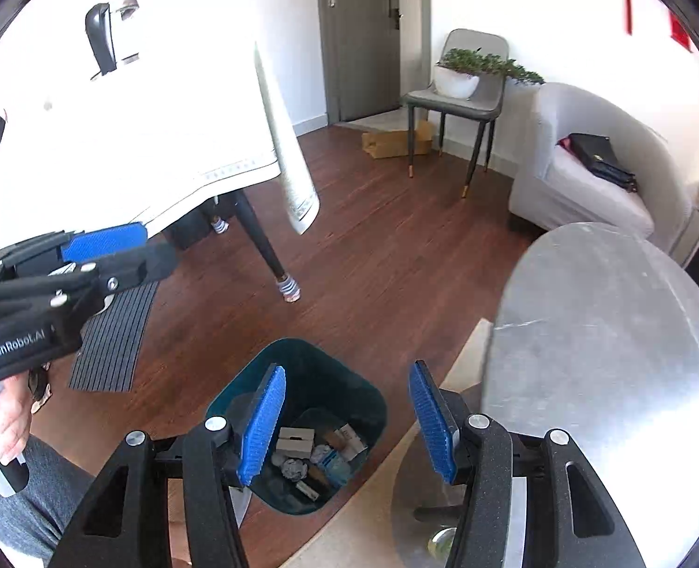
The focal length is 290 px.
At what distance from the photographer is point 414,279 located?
35.15 inches

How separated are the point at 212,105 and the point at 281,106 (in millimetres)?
126

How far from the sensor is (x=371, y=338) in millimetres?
758

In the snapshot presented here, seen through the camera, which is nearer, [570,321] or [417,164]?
[570,321]

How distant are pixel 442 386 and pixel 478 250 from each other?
0.560m

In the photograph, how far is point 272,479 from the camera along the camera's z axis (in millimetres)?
481

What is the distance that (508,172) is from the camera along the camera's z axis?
139.3cm

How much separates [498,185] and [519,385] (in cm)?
150.0

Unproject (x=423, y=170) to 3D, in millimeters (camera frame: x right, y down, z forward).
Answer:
(401, -612, 1425)

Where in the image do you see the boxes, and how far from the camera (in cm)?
(296,439), 53.2 cm

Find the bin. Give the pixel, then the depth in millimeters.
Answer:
[310,346], 429 millimeters

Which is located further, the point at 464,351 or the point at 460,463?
the point at 464,351

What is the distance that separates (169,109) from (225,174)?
0.158 metres

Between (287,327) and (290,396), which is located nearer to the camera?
(290,396)

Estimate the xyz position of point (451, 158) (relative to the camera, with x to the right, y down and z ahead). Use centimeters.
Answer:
(62.0, -76.7, 155.0)

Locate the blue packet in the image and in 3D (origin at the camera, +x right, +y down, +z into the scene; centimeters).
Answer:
(335, 460), at (-2.7, 35.8, 50.2)

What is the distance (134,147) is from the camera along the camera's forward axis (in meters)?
0.293

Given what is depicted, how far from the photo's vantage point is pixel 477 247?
39.03 inches

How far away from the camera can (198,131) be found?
362mm

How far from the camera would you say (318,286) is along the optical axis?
89.1cm
